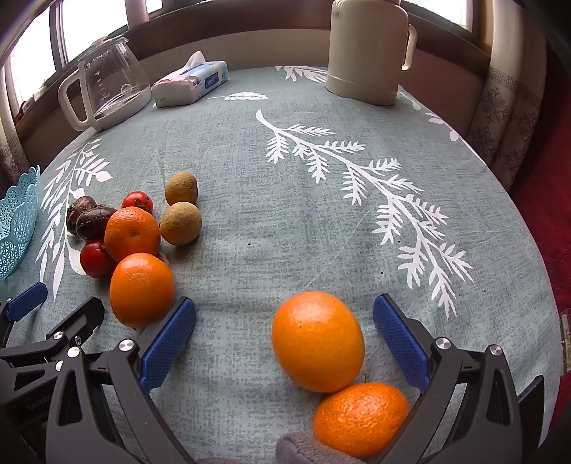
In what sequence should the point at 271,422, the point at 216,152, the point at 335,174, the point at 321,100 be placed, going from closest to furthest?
the point at 271,422
the point at 335,174
the point at 216,152
the point at 321,100

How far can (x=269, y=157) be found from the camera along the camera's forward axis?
183 millimetres

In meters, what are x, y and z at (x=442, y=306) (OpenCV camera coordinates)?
(0.095, 0.042, 0.101)

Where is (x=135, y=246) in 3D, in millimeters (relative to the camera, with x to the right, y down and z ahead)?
(-87, 7, 108)

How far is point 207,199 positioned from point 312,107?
0.182 m

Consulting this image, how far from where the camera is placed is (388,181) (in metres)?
0.164

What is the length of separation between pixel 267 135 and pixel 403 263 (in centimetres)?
17.0

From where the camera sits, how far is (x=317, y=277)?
0.394 feet

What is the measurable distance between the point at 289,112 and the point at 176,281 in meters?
0.218

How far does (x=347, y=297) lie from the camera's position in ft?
0.366

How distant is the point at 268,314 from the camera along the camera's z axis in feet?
0.357

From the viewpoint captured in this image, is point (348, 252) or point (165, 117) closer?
point (348, 252)

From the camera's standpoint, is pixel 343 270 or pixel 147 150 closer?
pixel 343 270

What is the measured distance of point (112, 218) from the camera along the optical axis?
0.106 meters

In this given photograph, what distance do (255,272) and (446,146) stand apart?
0.873 ft

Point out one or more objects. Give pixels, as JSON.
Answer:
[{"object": "rougher orange", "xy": [360, 418]}]

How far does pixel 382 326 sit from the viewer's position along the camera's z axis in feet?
0.308

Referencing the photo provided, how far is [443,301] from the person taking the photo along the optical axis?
0.337ft
